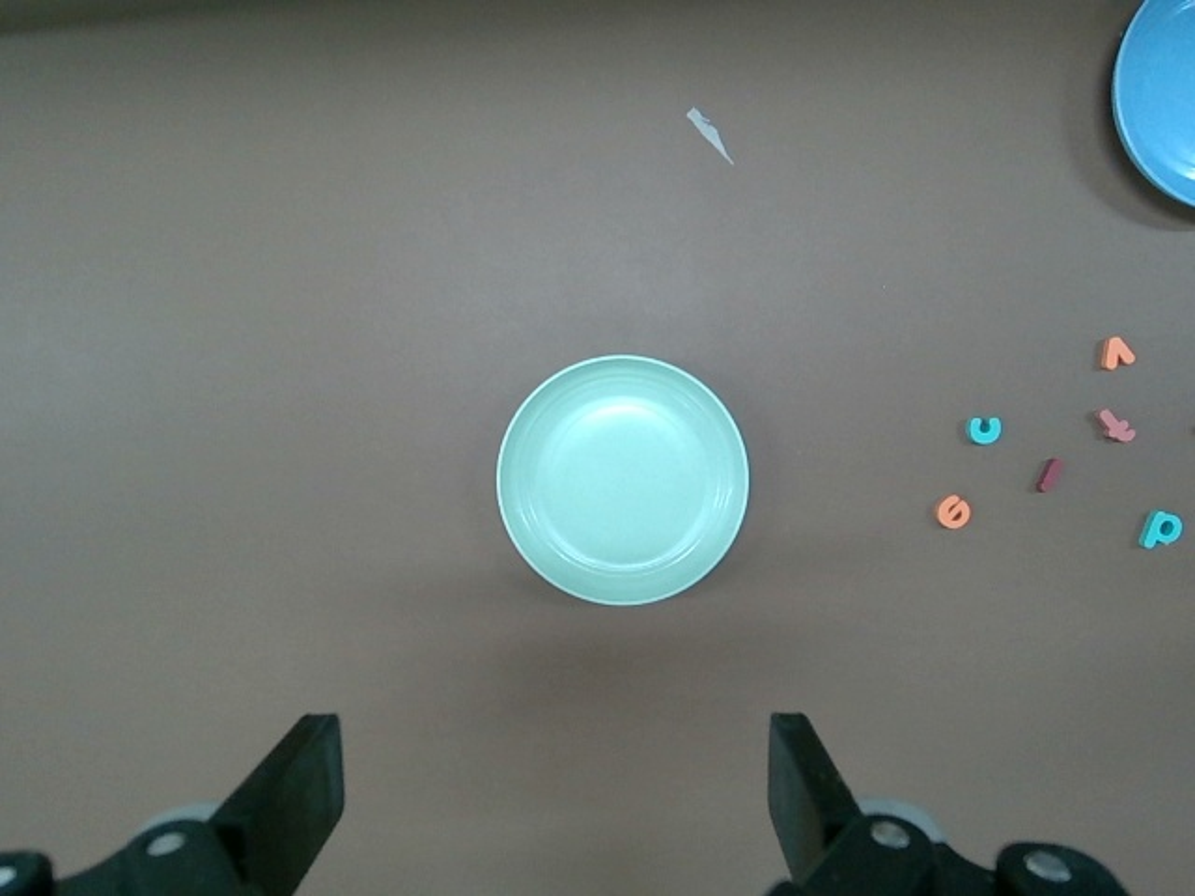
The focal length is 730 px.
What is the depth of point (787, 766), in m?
0.133
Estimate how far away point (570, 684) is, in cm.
60.4
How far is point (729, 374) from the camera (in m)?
0.584
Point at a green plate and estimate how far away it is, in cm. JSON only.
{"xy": [622, 478], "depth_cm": 58.3}
